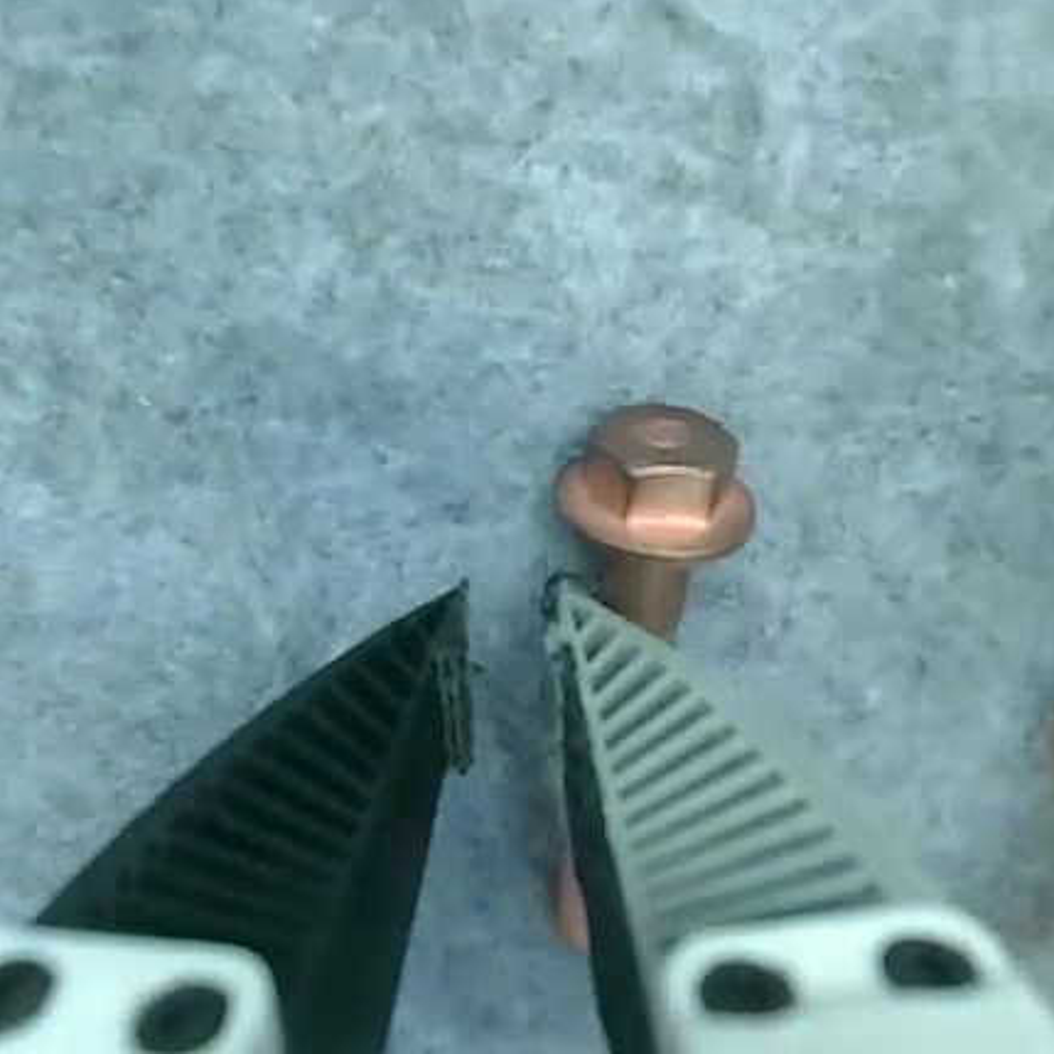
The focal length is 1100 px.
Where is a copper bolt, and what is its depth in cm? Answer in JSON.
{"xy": [652, 495], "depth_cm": 10.7}
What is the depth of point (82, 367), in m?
0.118
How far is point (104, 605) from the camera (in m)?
0.130
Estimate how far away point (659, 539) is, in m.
0.108
